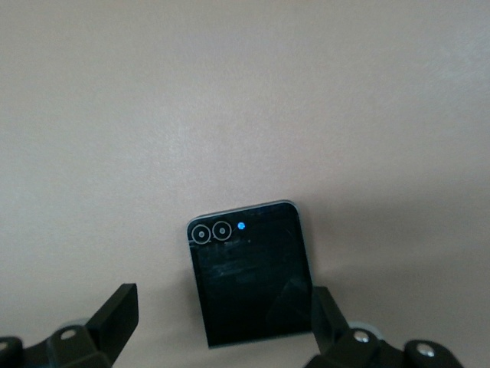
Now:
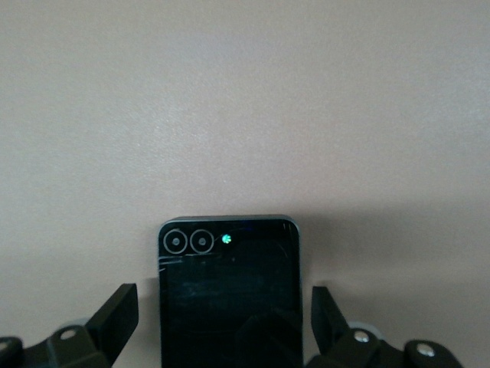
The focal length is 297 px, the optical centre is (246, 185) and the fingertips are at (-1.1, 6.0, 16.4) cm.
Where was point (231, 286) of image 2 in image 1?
[251, 263]
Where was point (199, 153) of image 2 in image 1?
[208, 161]
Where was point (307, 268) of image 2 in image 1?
[312, 250]
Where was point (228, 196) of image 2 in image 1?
[237, 192]
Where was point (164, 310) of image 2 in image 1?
[201, 290]
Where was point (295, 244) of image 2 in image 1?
[296, 221]
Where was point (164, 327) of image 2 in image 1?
[204, 304]
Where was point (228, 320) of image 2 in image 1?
[253, 290]
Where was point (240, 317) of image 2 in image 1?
[262, 287]
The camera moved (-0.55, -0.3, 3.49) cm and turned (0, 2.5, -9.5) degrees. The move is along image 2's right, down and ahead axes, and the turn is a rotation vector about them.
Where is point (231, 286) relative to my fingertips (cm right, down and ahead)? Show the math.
Same point in image 1: (251, 263)
Lens distortion: small
Corrected for the turn = (251, 263) rotated by (0, -2.5, 9.5) degrees = (225, 262)
Shift in y = 262 - 286 = -24 px
Pixels from centre = 262 - 185 = 77 px
Depth = (focal length · move down - pixels from centre · move ahead) / shift = (297 · (-0.3) - 77 · 3.49) / (-24) = (-89.1 - 268.73) / (-24) = -357.83 / (-24) = 14.9 cm
Right of the camera = (x - centre x) · depth / focal length = (231 - 246) · 14.9 / 297 = -0.8 cm
Down from the camera = (y - centre y) · depth / focal length = (286 - 185) · 14.9 / 297 = 5.1 cm
Offset = (right, down, depth) - fingertips = (-0.8, 5.1, 14.9) - (-1.1, 6.0, 16.4) = (0.3, -0.9, -1.5) cm
Between the fingers? maybe
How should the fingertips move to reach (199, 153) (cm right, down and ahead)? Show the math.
Same point in image 1: (208, 161)
Lens distortion: small
Corrected for the turn = (208, 161) rotated by (0, -2.5, 9.5) degrees = (199, 154)
Shift in y = 154 - 153 = 1 px, too small to triangulate
Estimated depth ≈ 16.3 cm
Right of the camera = (x - centre x) · depth / focal length = (199 - 246) · 16.3 / 297 = -2.6 cm
Down from the camera = (y - centre y) · depth / focal length = (153 - 185) · 16.3 / 297 = -1.8 cm
Offset = (right, down, depth) - fingertips = (-2.6, -1.8, 16.3) - (-1.1, 6.0, 16.4) = (-1.5, -7.8, -0.1) cm
Between the fingers? no
